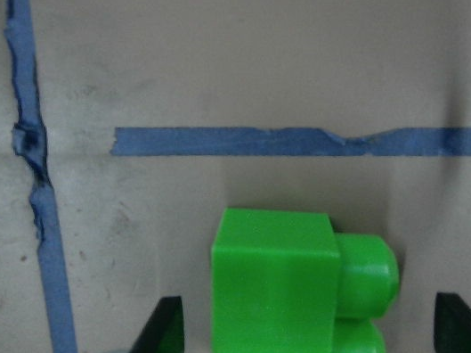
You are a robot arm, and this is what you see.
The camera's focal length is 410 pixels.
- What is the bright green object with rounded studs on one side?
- It is a toy building brick.
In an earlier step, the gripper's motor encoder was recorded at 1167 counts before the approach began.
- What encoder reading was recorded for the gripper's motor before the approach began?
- 1167 counts
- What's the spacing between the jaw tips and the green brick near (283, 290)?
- 43mm.
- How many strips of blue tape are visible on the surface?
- There are two strips of blue tape.
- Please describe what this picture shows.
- A bright green toy brick with round studs lies on a greyish surface marked with blue tape, with the dark tips of a gripper visible at the lower edge.
